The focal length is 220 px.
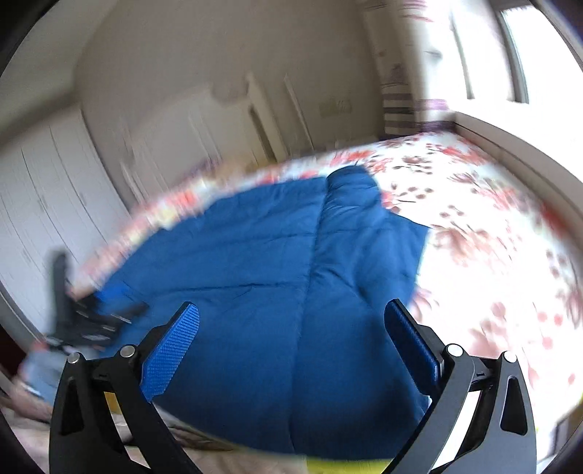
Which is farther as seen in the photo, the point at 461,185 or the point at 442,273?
the point at 461,185

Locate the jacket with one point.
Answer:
[255, 255]

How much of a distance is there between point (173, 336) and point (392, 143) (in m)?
0.558

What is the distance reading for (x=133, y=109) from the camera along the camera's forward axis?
1233 mm

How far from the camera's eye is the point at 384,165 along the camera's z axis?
0.382 meters

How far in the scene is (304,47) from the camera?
0.884 m

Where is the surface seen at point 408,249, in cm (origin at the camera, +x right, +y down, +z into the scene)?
(10.3, 0.7, 18.4)

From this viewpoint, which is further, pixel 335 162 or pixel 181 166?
pixel 181 166

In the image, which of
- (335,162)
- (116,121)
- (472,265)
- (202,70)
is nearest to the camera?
(472,265)

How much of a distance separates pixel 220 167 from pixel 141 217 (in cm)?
72.8

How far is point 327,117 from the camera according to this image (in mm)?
1127

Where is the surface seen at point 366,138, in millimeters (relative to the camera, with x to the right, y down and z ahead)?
(392, -553, 1079)

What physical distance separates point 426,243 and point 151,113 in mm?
1827

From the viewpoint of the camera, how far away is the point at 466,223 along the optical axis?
7.75 inches

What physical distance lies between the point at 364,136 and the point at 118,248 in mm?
1232

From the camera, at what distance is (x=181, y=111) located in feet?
3.940

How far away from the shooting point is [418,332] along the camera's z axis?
7.7 cm

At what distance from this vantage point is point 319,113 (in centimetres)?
112.2
